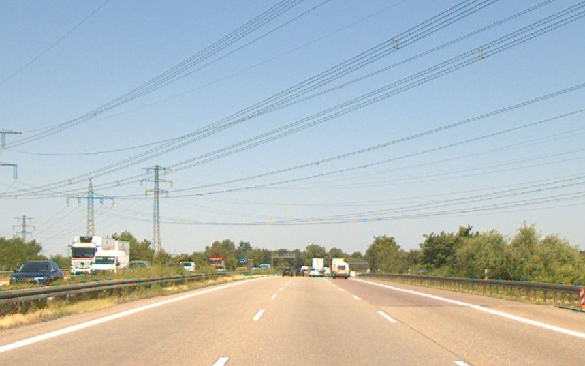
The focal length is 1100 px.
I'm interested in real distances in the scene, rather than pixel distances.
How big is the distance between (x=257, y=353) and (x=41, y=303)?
14.5 metres

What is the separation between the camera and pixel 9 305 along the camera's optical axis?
1102 inches

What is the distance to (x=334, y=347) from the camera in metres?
19.5

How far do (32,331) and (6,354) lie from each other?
18.5 ft

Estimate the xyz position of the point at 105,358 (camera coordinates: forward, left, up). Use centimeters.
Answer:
(1713, 291, -261)

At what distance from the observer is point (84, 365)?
15985 mm

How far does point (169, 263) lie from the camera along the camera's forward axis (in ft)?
201

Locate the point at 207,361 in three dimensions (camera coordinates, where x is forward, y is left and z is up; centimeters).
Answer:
(1661, 129, -258)

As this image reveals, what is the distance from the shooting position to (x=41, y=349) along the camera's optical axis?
1892cm

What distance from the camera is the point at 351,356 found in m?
18.0

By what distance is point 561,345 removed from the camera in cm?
2043

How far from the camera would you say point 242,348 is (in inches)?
757

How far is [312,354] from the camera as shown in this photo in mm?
18326

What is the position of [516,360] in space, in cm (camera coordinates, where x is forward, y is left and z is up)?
(1741, -360, -271)
